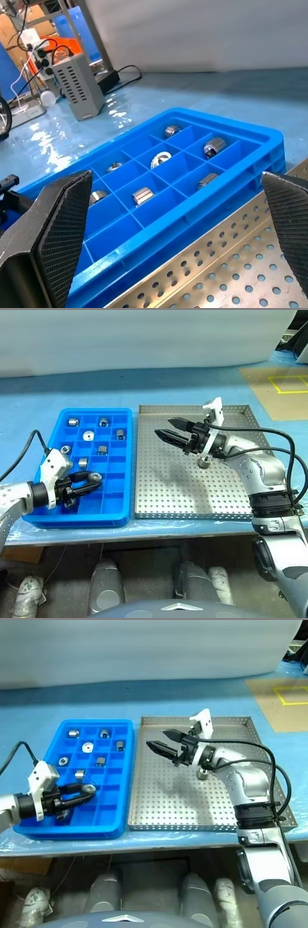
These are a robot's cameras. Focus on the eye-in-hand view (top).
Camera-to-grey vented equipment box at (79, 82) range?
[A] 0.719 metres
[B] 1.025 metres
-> A
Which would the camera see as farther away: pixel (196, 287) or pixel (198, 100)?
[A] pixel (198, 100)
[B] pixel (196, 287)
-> A
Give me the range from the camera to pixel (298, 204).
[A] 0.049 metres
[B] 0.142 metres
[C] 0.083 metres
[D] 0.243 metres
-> C
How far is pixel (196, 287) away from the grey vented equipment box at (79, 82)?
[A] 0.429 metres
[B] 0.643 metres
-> B
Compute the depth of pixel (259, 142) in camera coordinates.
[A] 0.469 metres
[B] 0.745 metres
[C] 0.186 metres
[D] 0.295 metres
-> D
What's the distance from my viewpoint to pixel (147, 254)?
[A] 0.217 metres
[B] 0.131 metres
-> A
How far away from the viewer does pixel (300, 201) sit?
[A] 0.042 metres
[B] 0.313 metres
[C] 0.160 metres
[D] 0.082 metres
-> D
